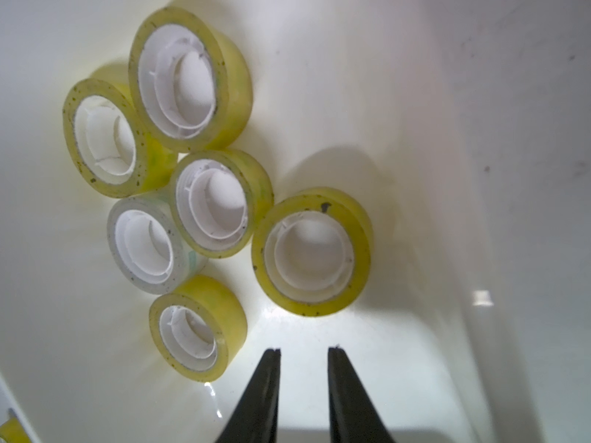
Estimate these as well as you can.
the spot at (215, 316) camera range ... 12 cm
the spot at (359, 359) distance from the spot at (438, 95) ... 11 cm
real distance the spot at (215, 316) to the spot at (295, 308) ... 4 cm
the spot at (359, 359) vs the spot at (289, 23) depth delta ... 3 cm
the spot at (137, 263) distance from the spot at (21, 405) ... 6 cm
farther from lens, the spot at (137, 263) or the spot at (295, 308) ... the spot at (137, 263)
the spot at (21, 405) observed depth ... 10 cm
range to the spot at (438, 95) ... 8 cm
